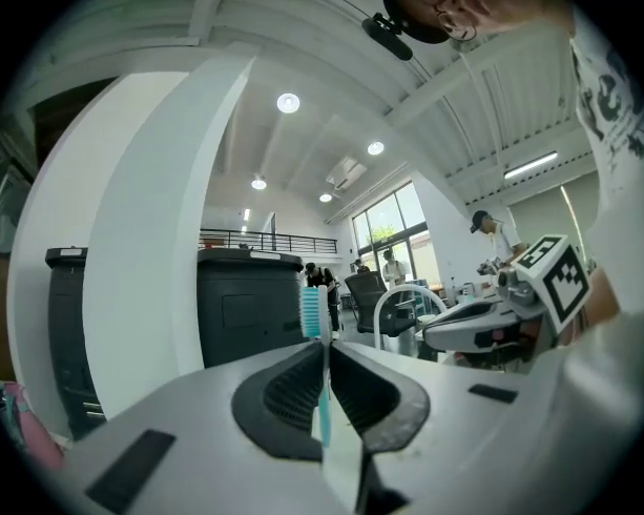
Query: camera distance: the spot at pixel [336, 211] less than the spot at pixel [456, 242]? Return JSON.
Result: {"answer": false}
Query: If I'm looking through this camera, how far away is the spot at pixel [393, 308] in centimetres? Return JSON.
Result: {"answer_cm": 128}
Query: camera to the spot at pixel [192, 171] distance pls
Measure in centimetres. Return JSON.
Result: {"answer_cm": 30}
Query: i need the depth for the spot at pixel [443, 256]
Measure in centimetres. Return JSON.
Result: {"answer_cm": 413}
Query: Distance of the spot at pixel [251, 186] from the lens in centimetres? Return JSON.
Result: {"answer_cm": 600}
